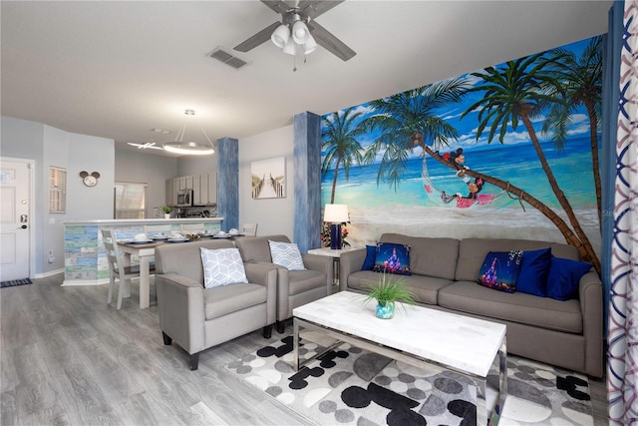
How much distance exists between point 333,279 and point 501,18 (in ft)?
10.0

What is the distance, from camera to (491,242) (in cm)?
301

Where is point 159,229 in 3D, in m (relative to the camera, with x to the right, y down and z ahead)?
(-2.80, 0.30, 5.24)

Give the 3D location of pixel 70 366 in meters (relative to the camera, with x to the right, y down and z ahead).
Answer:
(-1.91, 1.18, 2.28)

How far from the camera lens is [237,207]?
20.9ft

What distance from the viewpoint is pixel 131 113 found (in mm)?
4637

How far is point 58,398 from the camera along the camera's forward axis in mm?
1898

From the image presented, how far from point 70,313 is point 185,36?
3.34 m

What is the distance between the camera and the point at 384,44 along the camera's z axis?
9.09 ft

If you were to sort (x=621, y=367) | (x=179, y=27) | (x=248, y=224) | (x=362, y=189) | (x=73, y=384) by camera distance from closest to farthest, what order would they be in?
(x=621, y=367)
(x=73, y=384)
(x=179, y=27)
(x=362, y=189)
(x=248, y=224)

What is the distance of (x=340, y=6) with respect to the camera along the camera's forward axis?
2260 mm

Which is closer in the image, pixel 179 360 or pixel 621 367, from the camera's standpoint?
pixel 621 367

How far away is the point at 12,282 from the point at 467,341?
6.65m

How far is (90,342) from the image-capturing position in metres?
2.69

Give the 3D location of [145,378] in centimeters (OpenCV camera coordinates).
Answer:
(-124, 118, 212)

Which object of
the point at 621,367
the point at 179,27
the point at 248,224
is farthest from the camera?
the point at 248,224

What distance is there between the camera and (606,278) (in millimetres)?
2256

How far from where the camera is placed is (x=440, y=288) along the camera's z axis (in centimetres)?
277

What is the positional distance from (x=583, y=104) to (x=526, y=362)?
237cm

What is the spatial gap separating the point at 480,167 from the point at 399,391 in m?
2.52

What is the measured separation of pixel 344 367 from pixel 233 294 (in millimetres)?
1057

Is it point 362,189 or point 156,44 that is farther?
point 362,189

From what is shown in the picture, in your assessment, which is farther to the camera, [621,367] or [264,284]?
[264,284]
